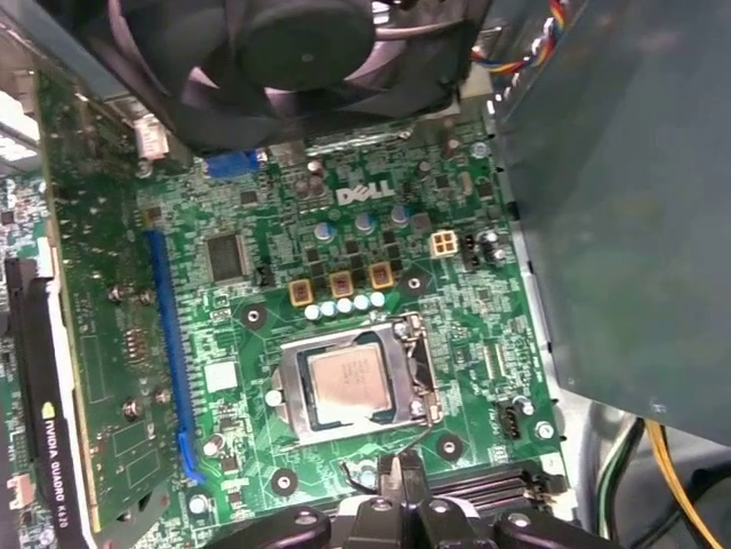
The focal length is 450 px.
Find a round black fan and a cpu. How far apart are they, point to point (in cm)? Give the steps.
Round black fan: pixel (298, 46), depth ≈ 11.3 cm
Cpu: pixel (348, 384), depth ≈ 19.9 cm
Difference in the image plane ≈ 10.5 cm
Depth difference = 19.9 − 11.3 = 8.6 cm
Total distance = √(difference in the image plane² + depth difference²) = √(10.5² + 8.6²) = 13.6 cm
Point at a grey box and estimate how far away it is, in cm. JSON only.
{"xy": [617, 207], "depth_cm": 14.2}
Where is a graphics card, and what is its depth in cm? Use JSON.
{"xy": [104, 343], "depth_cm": 15.0}
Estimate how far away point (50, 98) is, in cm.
14.9
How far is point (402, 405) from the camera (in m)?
0.202
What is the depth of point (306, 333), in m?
0.208
